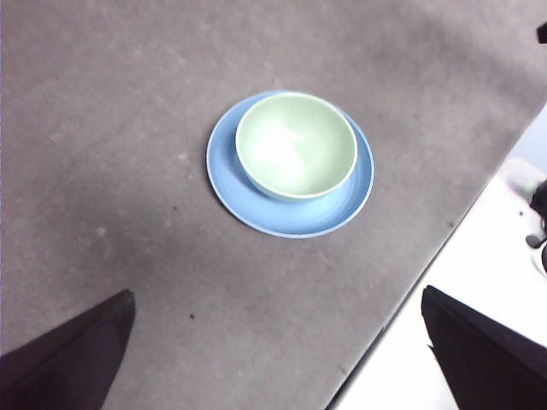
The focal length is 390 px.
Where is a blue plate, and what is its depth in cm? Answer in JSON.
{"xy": [312, 218], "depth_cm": 45.4}
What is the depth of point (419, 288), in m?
0.44
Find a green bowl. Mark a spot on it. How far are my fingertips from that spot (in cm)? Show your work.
Where the fingertips would meet: pixel (283, 298), depth: about 12.3 cm
Green bowl: pixel (295, 140), depth: about 49.4 cm
Forward = object depth - fingertip depth = 49.4 - 12.3 = 37.1 cm
Right of the fingertips: about 1.9 cm
Down from the fingertips: about -11.3 cm
Distance = sqrt(forward^2 + right^2 + down^2) = sqrt(37.1^2 + 1.9^2 + (-11.3)^2) = 38.8 cm
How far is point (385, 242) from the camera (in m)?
0.46
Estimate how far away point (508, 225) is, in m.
0.48
